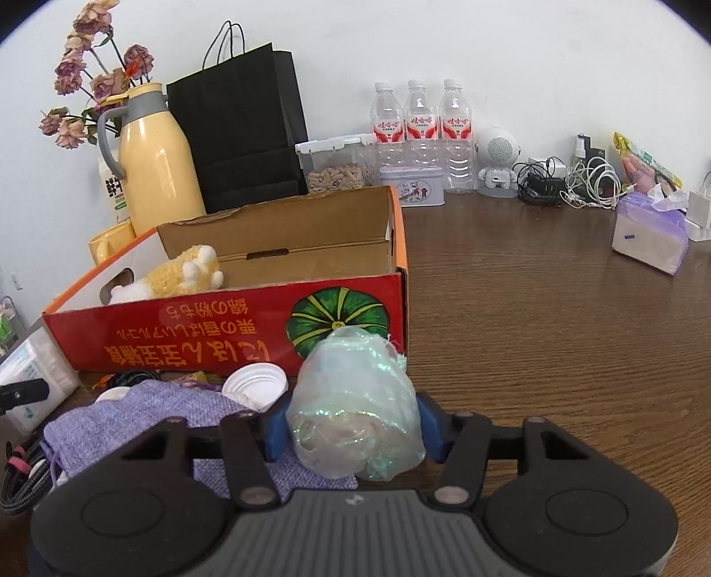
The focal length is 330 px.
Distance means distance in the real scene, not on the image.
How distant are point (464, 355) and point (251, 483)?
0.593 feet

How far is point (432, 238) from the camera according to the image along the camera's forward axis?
1.301 ft

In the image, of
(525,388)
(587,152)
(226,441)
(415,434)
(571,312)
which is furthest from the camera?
(587,152)

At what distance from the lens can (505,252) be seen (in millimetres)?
342

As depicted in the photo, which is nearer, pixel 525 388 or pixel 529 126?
pixel 525 388

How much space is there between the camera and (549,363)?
19.4 cm

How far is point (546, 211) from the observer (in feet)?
1.52

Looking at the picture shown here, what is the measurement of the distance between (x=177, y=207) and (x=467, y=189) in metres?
0.53

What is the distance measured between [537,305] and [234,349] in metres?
0.24

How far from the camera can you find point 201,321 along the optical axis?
0.625ft

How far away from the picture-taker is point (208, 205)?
1.931ft

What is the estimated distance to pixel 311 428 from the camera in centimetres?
10.7

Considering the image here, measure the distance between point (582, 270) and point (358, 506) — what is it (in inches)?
13.82

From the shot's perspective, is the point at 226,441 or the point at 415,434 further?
the point at 415,434

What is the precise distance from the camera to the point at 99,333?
0.21m

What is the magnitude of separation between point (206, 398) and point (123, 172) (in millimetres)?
474

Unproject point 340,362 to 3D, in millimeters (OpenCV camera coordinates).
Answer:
(-6, 16, 122)

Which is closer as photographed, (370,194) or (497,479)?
(497,479)

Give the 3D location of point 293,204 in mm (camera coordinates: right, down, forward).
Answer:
(-74, -137, 372)

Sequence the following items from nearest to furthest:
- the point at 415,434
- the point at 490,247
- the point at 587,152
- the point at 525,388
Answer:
the point at 415,434 → the point at 525,388 → the point at 490,247 → the point at 587,152

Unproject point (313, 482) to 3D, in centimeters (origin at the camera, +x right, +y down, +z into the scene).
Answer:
(-1.6, 6.2, 11.4)

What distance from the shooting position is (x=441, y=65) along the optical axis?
47.7 cm

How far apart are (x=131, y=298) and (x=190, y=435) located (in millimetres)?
237
